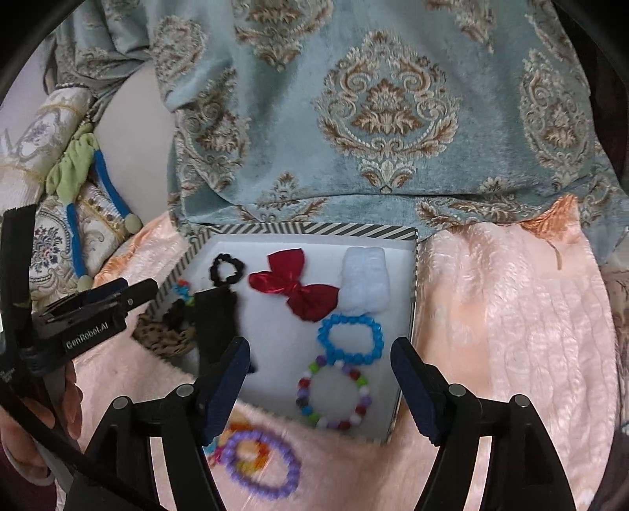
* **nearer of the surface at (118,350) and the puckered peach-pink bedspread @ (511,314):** puckered peach-pink bedspread @ (511,314)
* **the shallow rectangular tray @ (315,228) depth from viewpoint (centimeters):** 31
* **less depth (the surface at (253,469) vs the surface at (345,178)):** surface at (253,469)
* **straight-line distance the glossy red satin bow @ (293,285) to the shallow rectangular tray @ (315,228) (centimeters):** 9
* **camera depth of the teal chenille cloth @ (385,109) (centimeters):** 27
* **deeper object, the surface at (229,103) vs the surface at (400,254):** surface at (229,103)
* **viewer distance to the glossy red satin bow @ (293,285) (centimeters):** 27
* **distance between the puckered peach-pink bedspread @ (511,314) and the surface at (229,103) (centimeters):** 55
